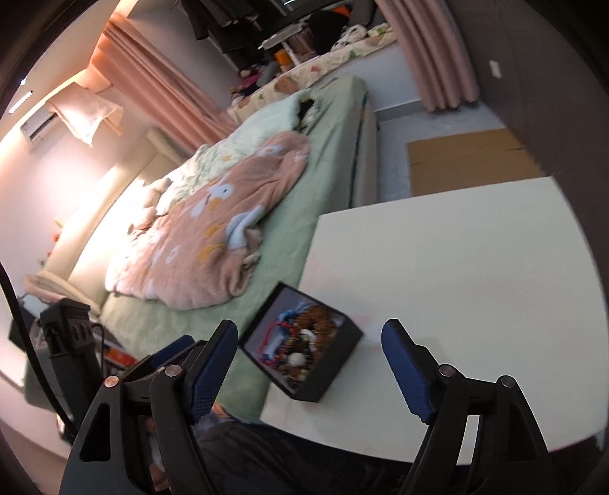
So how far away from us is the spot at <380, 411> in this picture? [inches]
around 7.8 inches
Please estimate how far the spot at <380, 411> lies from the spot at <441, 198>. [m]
around 0.301 metres
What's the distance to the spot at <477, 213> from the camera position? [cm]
around 25.8 centimetres
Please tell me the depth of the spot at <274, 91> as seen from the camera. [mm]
around 1423 millimetres
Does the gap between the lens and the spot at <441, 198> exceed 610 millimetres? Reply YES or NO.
NO
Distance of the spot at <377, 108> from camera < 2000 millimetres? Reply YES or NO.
YES
